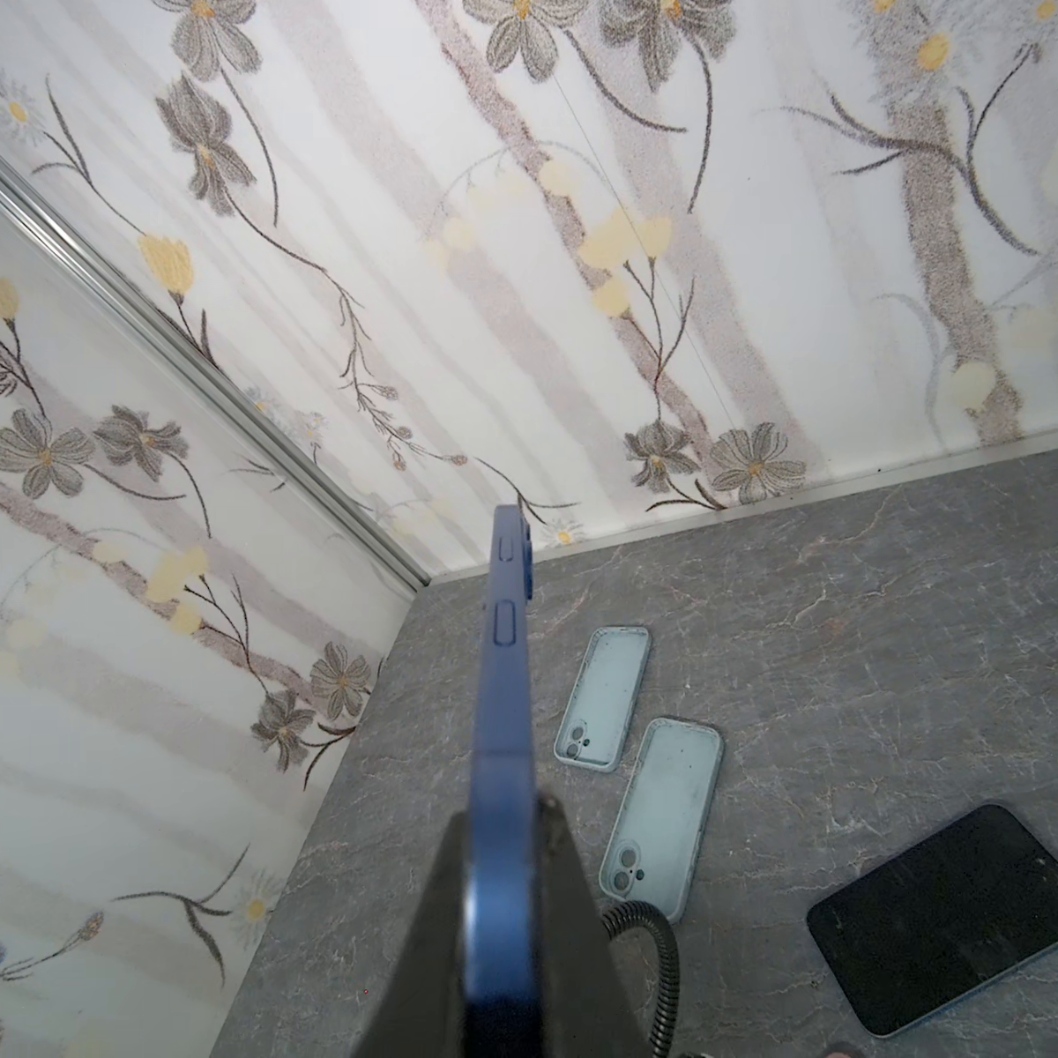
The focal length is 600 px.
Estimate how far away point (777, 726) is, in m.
0.508
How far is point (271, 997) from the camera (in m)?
0.660
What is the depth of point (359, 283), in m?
0.683
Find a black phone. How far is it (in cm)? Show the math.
Location: (972, 901)
Opposite edges: (835, 976), (1052, 857)
Apparent size = √((1052 − 835)² + (976 − 857)²) = 247 px
Physical size ≈ 14.5 cm
Depth = focal length × physical size / apparent size = 600 × 14.5 / 247 = 35.2 cm
